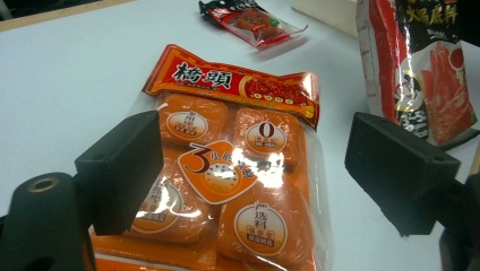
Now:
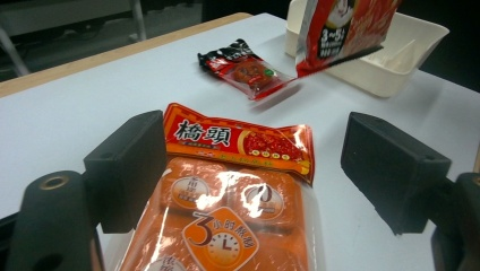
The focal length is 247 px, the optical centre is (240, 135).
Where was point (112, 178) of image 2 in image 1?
on the gripper
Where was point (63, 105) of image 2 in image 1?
[55, 45]
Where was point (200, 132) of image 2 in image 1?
[200, 75]
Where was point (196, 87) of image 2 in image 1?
[196, 35]
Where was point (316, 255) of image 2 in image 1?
[318, 193]
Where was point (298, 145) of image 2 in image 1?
[302, 92]
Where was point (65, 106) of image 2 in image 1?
[56, 46]
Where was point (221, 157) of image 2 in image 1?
[221, 97]
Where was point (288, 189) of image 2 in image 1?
[291, 127]
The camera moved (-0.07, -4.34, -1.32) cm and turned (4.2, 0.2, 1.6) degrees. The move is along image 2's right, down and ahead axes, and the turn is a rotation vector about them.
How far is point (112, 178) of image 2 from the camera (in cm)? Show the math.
Match in image 1: it moves with the camera, so can't triangulate
Depth ~ 6.9 cm
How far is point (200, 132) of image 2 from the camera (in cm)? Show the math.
Match in image 1: (200, 75)
Lens distortion: small
Without the rotation = (200, 75) rotated by (-4.2, -0.2, -1.6) degrees = (198, 95)
Shift in y = 95 - 132 = -37 px
Pixels from centre = 95 - 135 = -40 px
Depth = (focal length * move down - pixels from centre * move ahead) / shift = (247 * (-4.34) - (-40) * (-1.32)) / (-37) = (-1071.98 - 52.8) / (-37) = -1124.78 / (-37) = 30.4 cm
